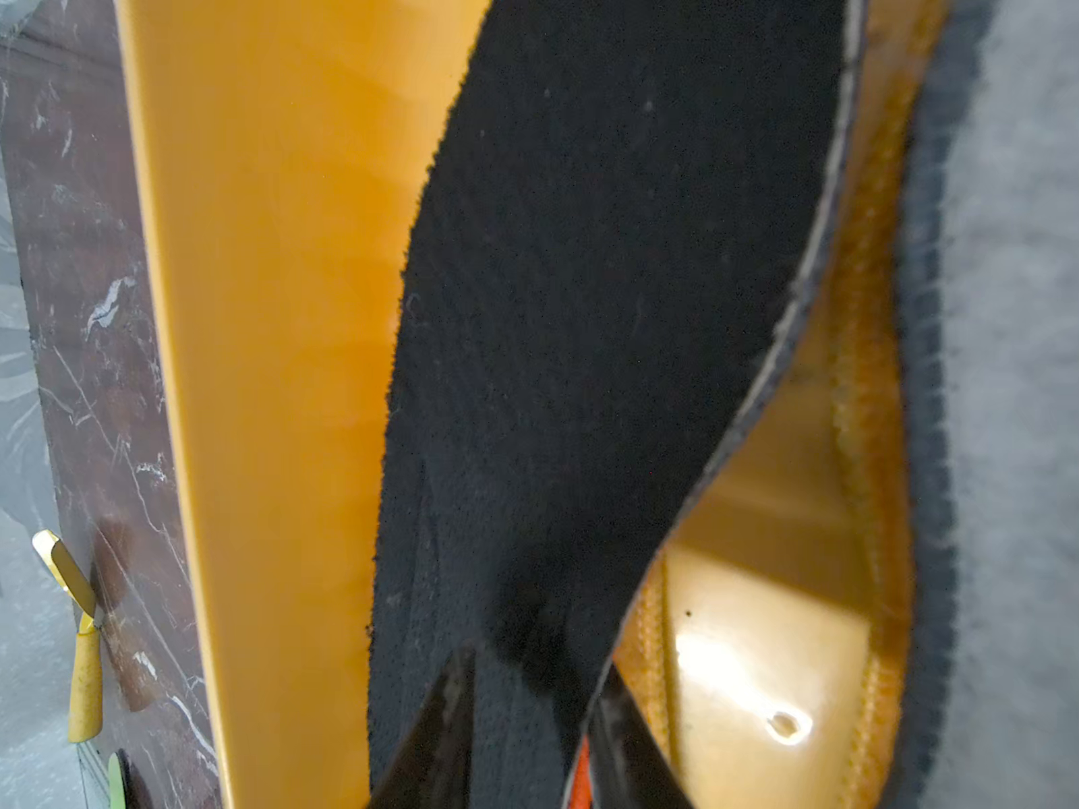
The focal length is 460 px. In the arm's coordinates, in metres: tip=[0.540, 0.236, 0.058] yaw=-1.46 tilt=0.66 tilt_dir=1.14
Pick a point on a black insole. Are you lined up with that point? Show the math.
Black insole: pixel (622, 195)
Going straight down, the gripper lands at: (529, 663)
Offset right in the image ≈ 0.018 m
Offset up in the image ≈ 0.086 m
Image right, in the arm's axes = (cos(yaw), sin(yaw)) = (cos(-1.46), sin(-1.46)) = (0.111, -0.994)
Image up, in the arm's axes = (-sin(yaw), cos(yaw)) = (0.994, 0.111)
Move = offset right × image right + offset up × image up = 0.018 × (0.111, -0.994) + 0.086 × (0.994, 0.111) = (0.087, -0.008) m
New position = tip + move = (0.540, 0.236) + (0.087, -0.008) = (0.627, 0.228) m
Length of the move = √(0.087² + (-0.008)²) = 0.087 m
Lined up (within 0.02 m)? 0.087 ≥ 0.02, so no
